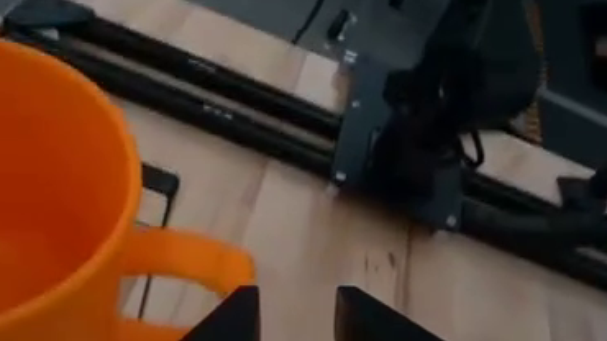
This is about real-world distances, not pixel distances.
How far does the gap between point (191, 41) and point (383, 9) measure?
7.174ft

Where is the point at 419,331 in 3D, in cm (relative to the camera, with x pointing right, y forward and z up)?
(1.8, 8.2, -2.5)

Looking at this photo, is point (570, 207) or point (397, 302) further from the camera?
point (570, 207)

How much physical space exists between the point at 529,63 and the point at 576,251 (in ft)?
0.74

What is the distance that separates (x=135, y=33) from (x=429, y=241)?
339 mm

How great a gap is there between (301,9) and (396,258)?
2126 mm

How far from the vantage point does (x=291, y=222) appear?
0.45 meters

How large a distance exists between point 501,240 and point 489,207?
4.2 centimetres

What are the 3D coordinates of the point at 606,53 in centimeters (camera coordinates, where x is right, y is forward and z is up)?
(13.4, 25.4, 5.1)

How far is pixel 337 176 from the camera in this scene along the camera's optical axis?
0.47m

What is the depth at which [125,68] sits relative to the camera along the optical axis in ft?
1.59

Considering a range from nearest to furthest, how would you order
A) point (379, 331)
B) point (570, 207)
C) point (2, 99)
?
point (379, 331) < point (2, 99) < point (570, 207)

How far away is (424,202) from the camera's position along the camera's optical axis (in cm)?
48.3

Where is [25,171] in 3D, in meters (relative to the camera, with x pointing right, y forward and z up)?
(-0.084, 0.155, 0.000)

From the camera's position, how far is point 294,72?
59.0cm

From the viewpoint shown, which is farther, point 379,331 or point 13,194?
point 13,194

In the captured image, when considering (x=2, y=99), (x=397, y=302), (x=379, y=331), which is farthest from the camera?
(x=397, y=302)

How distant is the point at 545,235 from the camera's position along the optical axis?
1.628 ft

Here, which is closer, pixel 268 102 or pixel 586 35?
pixel 586 35

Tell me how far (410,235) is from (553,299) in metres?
0.15

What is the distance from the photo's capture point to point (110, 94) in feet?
1.55

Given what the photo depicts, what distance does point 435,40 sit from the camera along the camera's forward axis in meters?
0.41

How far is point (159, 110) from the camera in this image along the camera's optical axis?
47.8cm
